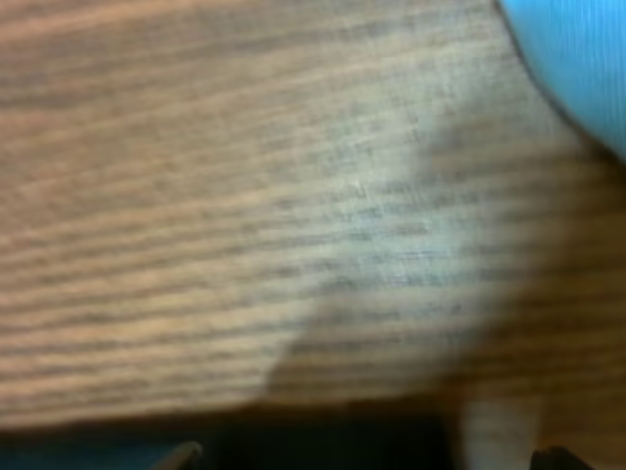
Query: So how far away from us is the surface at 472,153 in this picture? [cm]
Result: 9.9 cm
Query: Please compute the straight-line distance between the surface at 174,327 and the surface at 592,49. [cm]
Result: 9.1 cm
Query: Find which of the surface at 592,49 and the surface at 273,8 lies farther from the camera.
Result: the surface at 273,8
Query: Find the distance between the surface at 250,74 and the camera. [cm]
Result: 11.0 cm
